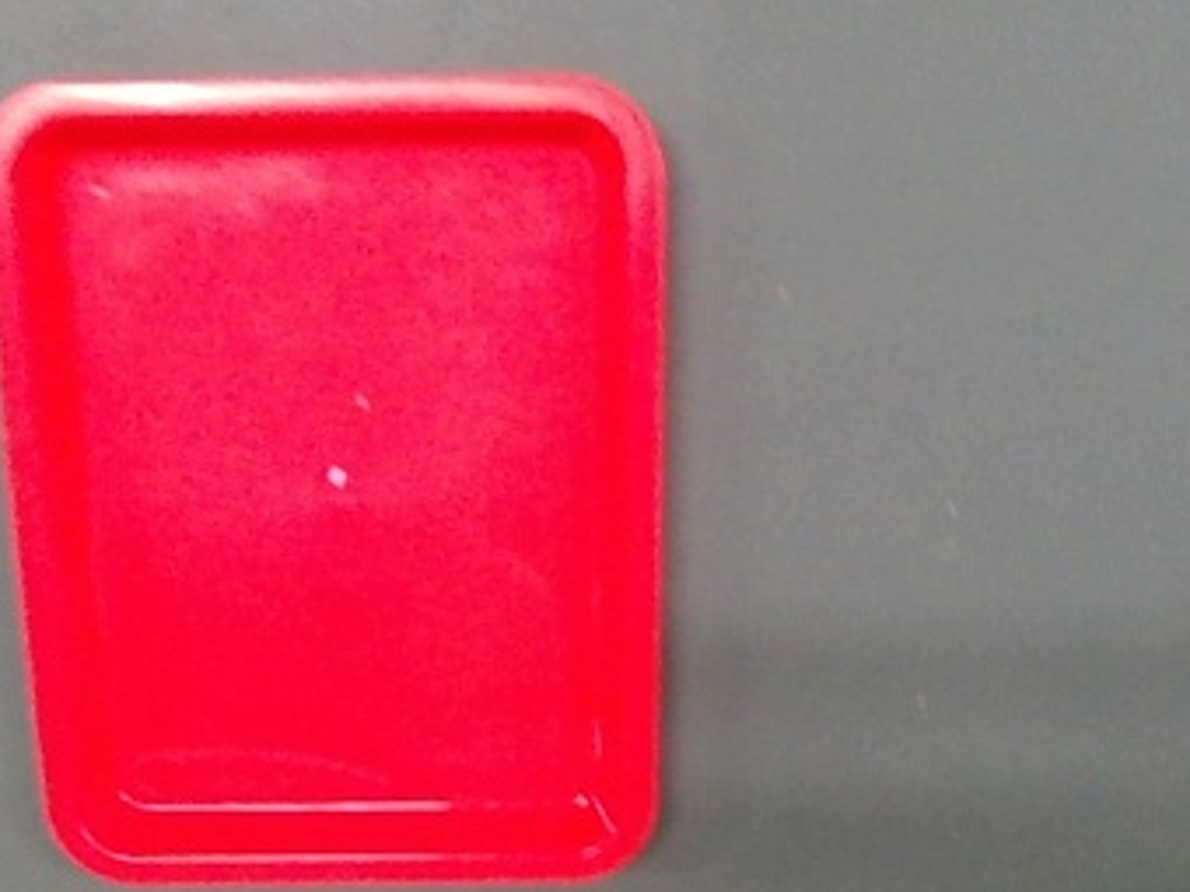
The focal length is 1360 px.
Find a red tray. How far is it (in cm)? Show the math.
Location: (330, 327)
Opposite edges: (319, 83), (326, 880)
Size in pixels = √((326 - 319)² + (880 - 83)²) = 797 px
True size ≈ 33.5 cm
Distance = focal length × true size / size in pixels = 1360 × 33.5 / 797 = 57.2 cm
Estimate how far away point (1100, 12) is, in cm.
53.3
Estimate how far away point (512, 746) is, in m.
0.61
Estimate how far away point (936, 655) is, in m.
0.60
